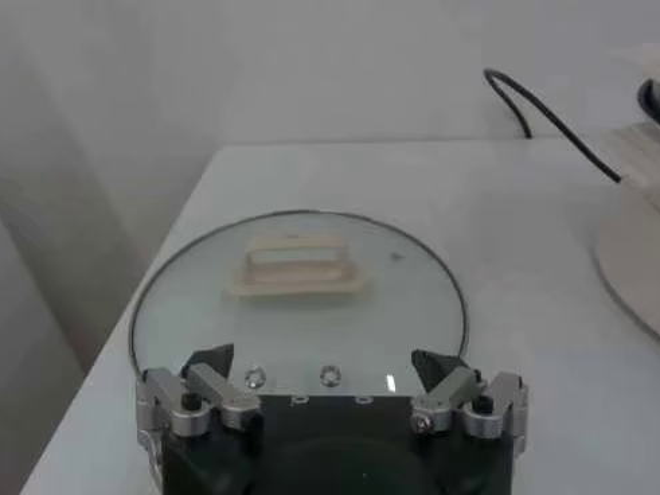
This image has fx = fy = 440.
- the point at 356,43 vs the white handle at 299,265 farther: point at 356,43
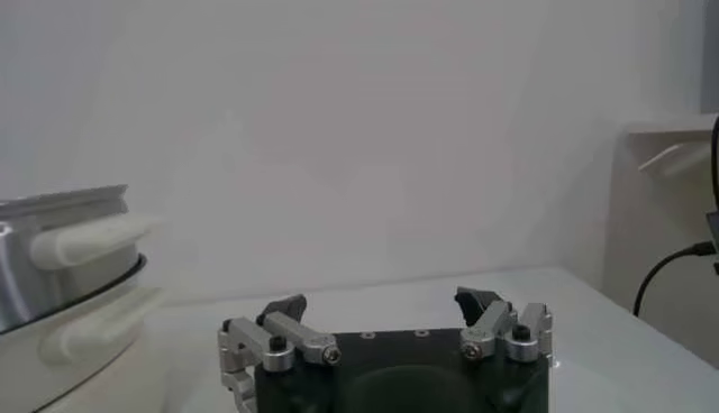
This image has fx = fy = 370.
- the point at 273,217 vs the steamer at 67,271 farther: point at 273,217
